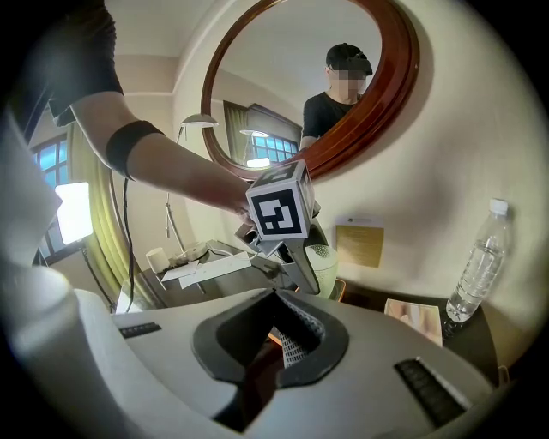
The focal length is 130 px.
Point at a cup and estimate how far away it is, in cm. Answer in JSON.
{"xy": [324, 264], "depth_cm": 21.4}
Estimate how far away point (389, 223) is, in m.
0.20
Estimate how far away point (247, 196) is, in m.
0.15
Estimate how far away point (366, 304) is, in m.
0.21
